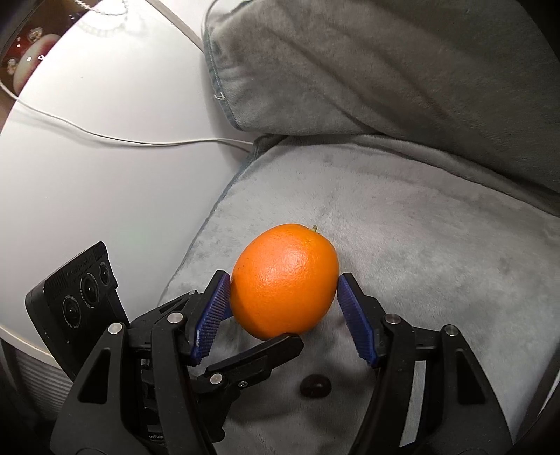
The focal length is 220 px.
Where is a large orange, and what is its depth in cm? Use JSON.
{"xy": [284, 277], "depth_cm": 10.2}
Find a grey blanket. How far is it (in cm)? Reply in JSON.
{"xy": [444, 248], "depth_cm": 12.7}
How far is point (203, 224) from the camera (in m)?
0.323
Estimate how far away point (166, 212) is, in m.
0.285
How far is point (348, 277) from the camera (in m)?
0.106
